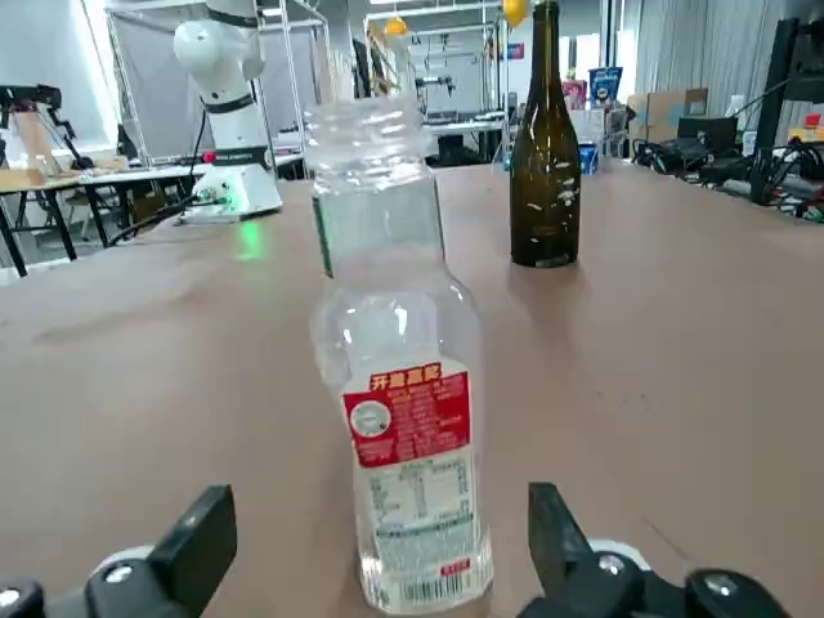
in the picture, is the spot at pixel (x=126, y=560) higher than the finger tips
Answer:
no
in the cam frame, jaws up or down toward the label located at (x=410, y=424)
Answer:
up
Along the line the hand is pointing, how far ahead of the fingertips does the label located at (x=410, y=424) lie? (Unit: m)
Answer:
~0.009 m
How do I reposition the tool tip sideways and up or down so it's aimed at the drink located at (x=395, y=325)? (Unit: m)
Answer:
0.003 m right, then 0.050 m up
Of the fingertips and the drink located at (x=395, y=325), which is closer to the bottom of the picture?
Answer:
the fingertips
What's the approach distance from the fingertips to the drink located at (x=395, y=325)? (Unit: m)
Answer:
~0.005 m
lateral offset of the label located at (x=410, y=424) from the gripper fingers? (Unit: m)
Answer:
0.007 m right
